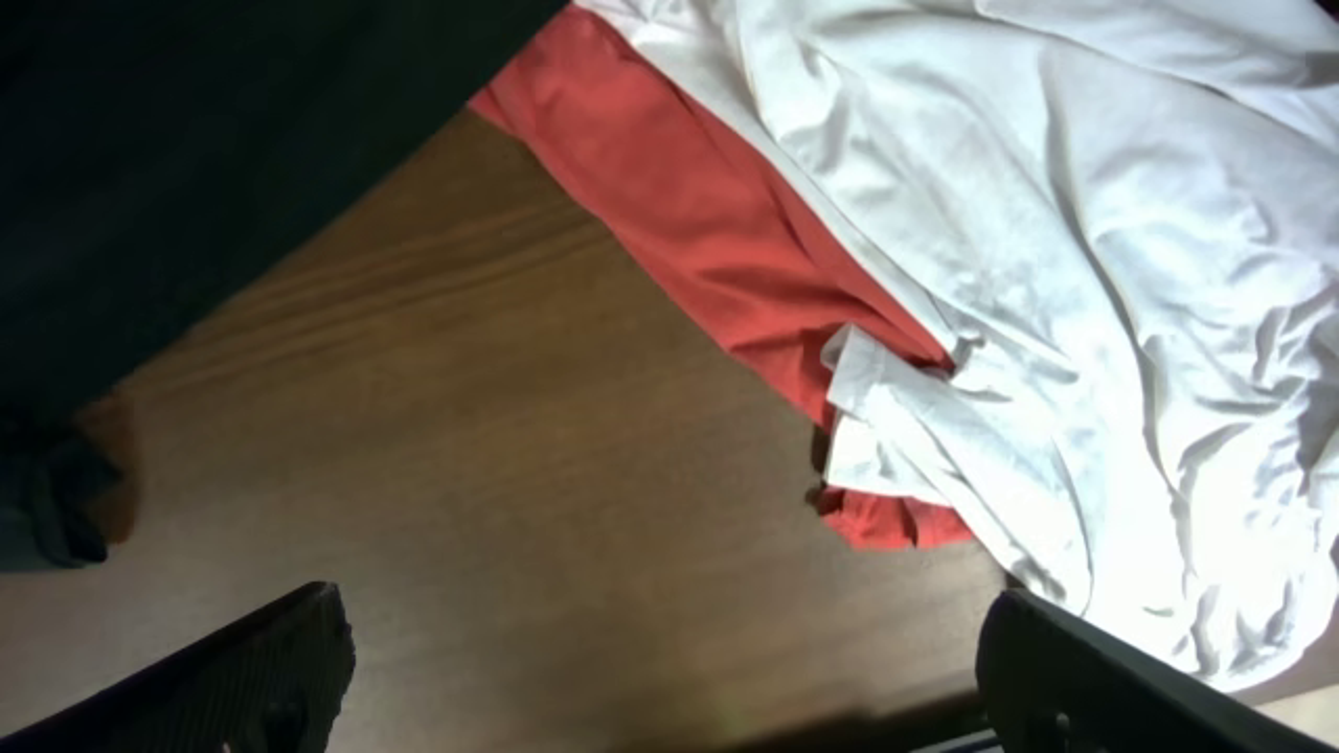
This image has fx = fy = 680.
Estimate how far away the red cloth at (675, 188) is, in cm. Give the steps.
Physical size: about 19.1 cm
Endpoints: (528, 46), (829, 336)
Size in the image = sqrt((829 - 528)^2 + (336 - 46)^2) = 418 px
Depth = focal length * physical size / size in the image = 680 * 19.1 / 418 = 31.1 cm
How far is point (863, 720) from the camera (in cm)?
39.7
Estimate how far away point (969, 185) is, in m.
0.31
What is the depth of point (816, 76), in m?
0.30
